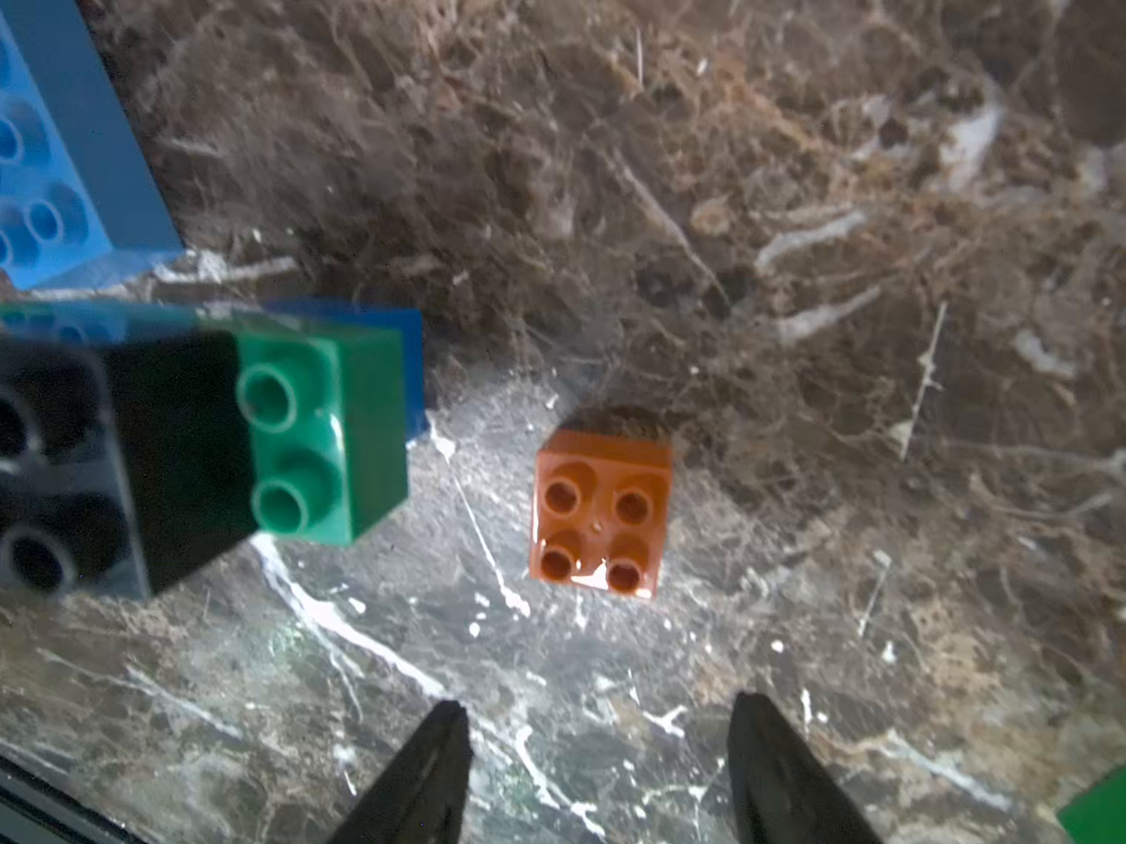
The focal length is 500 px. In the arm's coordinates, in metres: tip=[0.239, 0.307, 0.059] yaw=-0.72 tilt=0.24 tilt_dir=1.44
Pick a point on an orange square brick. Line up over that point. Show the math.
Orange square brick: pixel (597, 511)
Going straight down, the gripper lands at: (630, 583)
Offset right in the picture ≈ -0.006 m
Offset up in the picture ≈ 0.028 m
Picture right, in the arm's axes = (cos(yaw), sin(yaw)) = (cos(-0.72), sin(-0.72)) = (0.752, -0.659)
Picture up, in the arm's axes = (-sin(yaw), cos(yaw)) = (0.659, 0.752)
Move = offset right * picture right + offset up * picture up = -0.006 * (0.752, -0.659) + 0.028 * (0.659, 0.752) = (0.014, 0.025) m
New position = tip + move = (0.239, 0.307) + (0.014, 0.025) = (0.253, 0.332) m
Distance to move = sqrt(0.014^2 + 0.025^2) = 0.029 m
Already lined up (within 0.02 m)? 0.029 >= 0.02, so no
